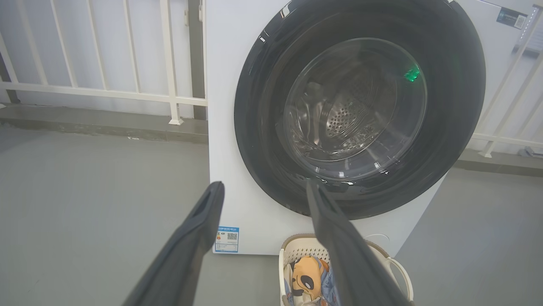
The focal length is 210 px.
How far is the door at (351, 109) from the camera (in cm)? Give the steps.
Actual span ~ 46.1 cm
Edges: (234, 109), (480, 109)
Apparent span = 480 - 234 = 246 px
Distance from the camera = focal length * actual span / apparent span = 210 * 46.1 / 246 = 39.4 cm
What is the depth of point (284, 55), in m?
0.351
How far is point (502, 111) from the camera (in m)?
1.257
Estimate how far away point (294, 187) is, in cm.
47.9
